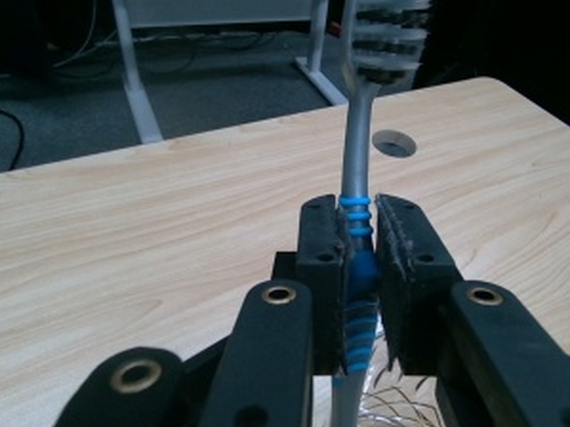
Camera distance of the grey handle at (361,294)?

95 mm or so.

Camera distance of the spot at (216,279)?

307 mm or so.

Camera distance of the spot at (363,313)?

96 mm or so.

Camera distance of the spot at (82,321)?

278 mm or so.

Camera distance of the spot at (269,16)?

1693 mm or so.

Camera distance of the spot at (48,246)?

317 mm or so.

Which object, the spot at (527,105) or the spot at (277,296), has more distance to the camera?

The spot at (527,105) is deeper.

How far apart, point to point, are the spot at (527,105) and the grey handle at (361,294)?

555 mm

